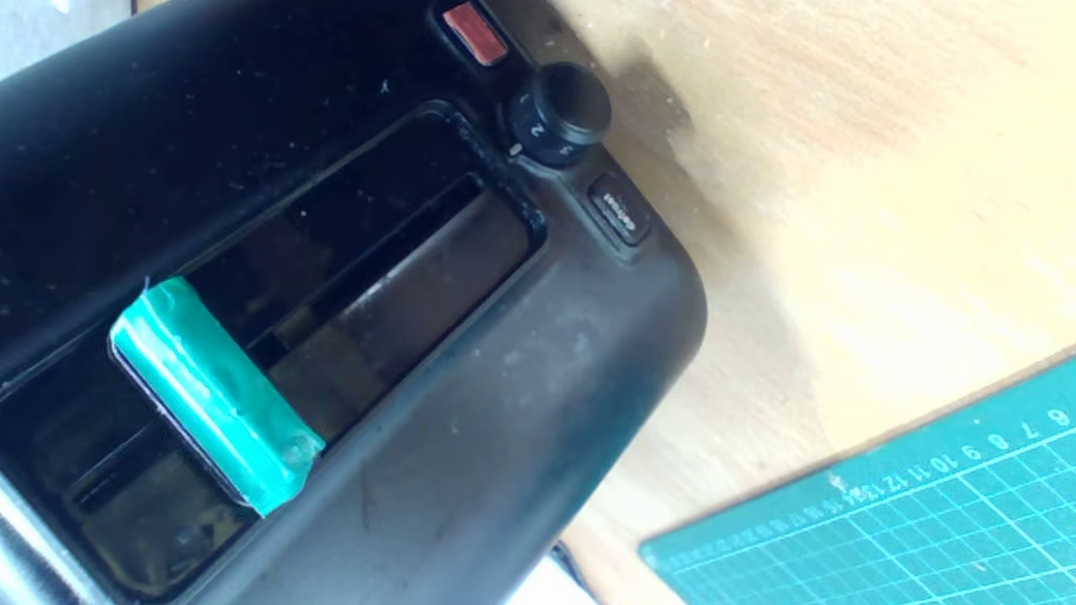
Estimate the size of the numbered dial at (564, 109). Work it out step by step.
True size ≈ 3.9 cm
Opposite edges: (520, 144), (600, 82)
Apparent size = √((600 - 520)² + (144 - 82)²) = 101 px
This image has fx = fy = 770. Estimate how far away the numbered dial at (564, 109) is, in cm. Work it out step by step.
Depth = focal length × true size / apparent size = 770 × 3.9 / 101 = 29.7 cm
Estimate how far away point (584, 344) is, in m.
0.266
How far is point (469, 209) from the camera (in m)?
0.260
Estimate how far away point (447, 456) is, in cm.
22.6
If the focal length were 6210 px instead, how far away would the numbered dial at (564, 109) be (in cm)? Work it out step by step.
Depth = focal length × true size / apparent size = 6210 × 3.9 / 101 = 239.8 cm
